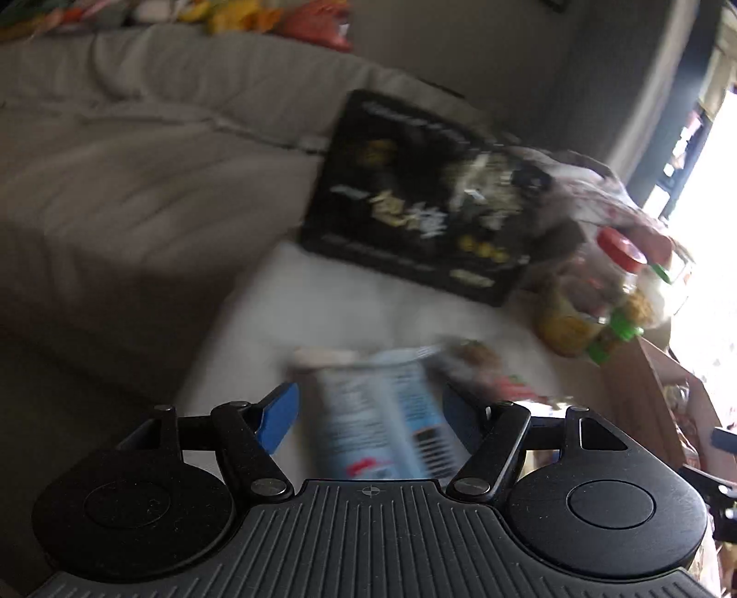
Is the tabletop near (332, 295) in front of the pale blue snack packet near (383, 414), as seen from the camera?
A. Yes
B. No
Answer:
B. No
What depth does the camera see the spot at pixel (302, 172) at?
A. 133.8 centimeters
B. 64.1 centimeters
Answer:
B. 64.1 centimeters
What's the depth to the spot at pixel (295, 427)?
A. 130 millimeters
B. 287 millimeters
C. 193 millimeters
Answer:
C. 193 millimeters
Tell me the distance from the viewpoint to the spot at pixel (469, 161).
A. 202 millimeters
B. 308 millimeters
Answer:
B. 308 millimeters
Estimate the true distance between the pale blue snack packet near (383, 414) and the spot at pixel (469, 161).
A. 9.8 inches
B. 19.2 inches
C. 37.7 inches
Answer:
A. 9.8 inches
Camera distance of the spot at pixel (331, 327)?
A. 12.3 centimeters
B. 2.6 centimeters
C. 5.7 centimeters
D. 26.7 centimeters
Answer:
D. 26.7 centimeters
